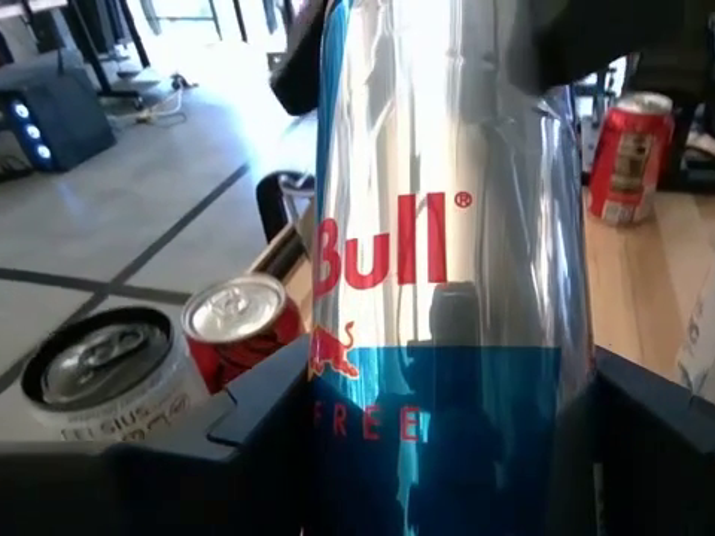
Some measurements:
Question: Were the two exactly the same model, which would appear bigger in this gripper's view, the silver can at (112, 381) or the red can at (638, 124)?
Answer: the silver can

Question: If the camera were level and pointing due north, would the silver can at (112, 381) be toward the east or west?
Answer: west

Question: If the camera may only move in a straight line, which of the red can at (638, 124) or the silver can at (112, 381) is the longer trip to bump?
Answer: the red can

Question: A sideways reach starts at the silver can at (112, 381) and ends at the red can at (638, 124). Which image direction is that, left or right?
Answer: right

Question: Between the red can at (638, 124) and the image centre, which has the larger pixel x-coordinate, the centre or the object?
Answer: the object

